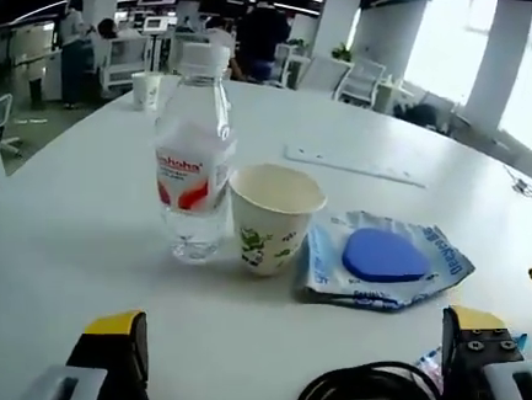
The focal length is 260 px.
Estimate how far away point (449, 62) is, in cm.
264.7
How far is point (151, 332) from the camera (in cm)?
15.8
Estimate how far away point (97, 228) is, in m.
0.220
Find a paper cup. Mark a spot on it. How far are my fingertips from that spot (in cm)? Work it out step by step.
Where the fingertips would meet: pixel (280, 303), depth ≈ 12.4 cm
Paper cup: pixel (277, 198), depth ≈ 23.5 cm
Forward = object depth - fingertip depth = 23.5 - 12.4 = 11.1 cm
Right of the fingertips ≈ -0.5 cm
Down from the fingertips ≈ -5.4 cm
Distance = √(forward² + right² + down²) = √(11.1² + (-0.5)² + (-5.4)²) = 12.4 cm
